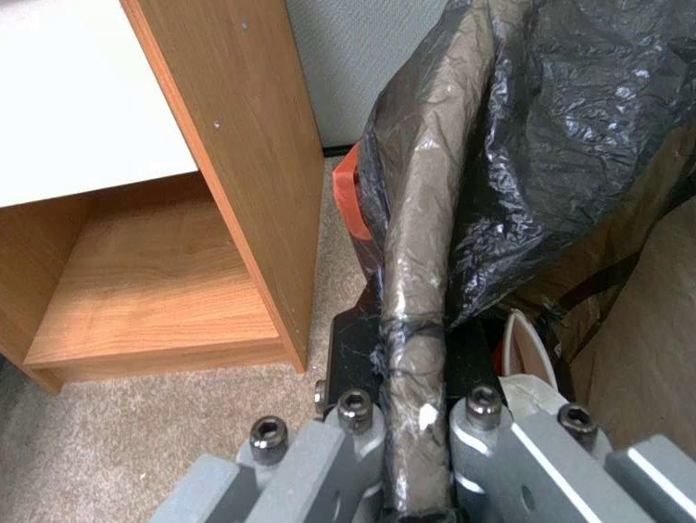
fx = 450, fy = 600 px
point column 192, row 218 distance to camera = 67 centimeters
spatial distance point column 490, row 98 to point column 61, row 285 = 71 centimeters
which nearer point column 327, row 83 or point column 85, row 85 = point column 85, row 85
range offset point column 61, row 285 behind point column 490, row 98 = 54 centimeters
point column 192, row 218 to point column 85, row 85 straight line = 35 centimeters
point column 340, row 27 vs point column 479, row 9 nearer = point column 479, row 9
